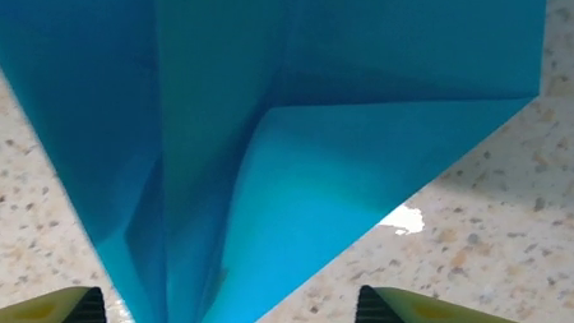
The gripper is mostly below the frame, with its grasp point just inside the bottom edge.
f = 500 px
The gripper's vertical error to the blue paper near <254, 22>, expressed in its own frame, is 46 mm up.
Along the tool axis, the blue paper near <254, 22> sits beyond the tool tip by 32 mm.
